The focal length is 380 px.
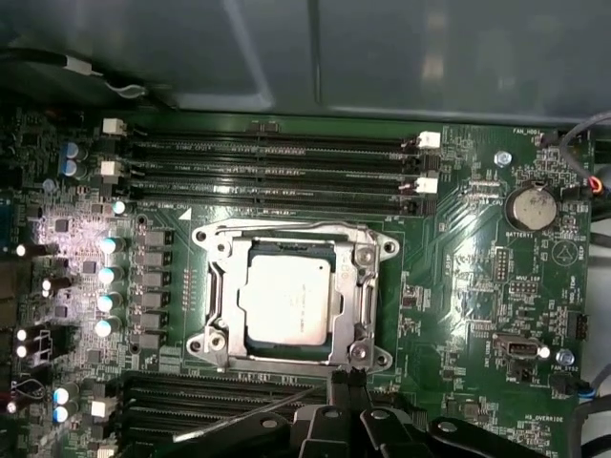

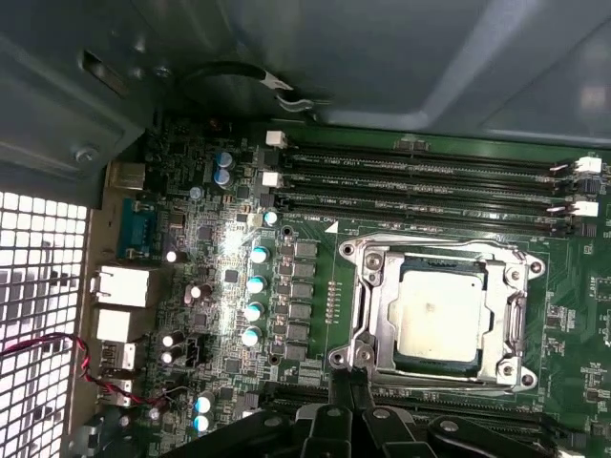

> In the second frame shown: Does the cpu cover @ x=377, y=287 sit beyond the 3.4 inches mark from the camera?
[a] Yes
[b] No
[a]
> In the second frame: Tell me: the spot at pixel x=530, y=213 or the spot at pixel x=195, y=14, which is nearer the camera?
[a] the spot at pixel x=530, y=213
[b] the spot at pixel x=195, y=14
[b]
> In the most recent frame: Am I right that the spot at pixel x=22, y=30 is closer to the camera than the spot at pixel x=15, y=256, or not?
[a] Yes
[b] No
[a]
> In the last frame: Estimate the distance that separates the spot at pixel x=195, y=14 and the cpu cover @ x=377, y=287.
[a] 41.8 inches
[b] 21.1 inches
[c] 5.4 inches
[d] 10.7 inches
[c]
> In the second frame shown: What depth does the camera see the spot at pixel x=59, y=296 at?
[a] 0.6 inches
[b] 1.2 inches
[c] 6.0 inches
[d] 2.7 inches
[c]
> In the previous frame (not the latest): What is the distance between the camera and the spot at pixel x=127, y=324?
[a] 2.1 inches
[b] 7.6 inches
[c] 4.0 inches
[b]
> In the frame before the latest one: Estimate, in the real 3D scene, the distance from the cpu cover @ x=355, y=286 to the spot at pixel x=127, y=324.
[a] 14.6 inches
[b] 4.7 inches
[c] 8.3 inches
[b]
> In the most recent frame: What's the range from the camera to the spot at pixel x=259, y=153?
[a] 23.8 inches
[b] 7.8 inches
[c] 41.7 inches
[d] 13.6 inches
[b]
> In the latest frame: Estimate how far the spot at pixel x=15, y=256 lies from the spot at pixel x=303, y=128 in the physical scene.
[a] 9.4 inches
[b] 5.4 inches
[b]
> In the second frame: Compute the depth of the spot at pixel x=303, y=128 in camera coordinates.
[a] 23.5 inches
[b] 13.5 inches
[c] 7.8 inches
[c]
